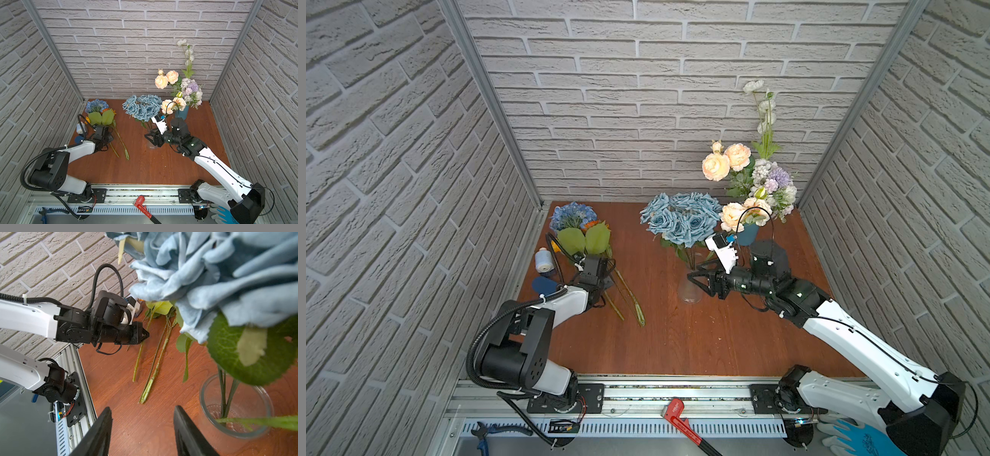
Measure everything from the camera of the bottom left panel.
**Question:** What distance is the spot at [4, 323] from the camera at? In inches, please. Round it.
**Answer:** 9

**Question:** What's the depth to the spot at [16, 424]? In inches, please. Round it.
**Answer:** 19

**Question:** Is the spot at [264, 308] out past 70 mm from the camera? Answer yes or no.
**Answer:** No

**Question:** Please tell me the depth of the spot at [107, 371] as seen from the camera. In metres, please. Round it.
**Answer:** 0.49

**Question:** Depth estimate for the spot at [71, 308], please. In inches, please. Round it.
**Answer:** 11

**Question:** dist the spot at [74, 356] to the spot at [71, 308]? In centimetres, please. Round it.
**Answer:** 39

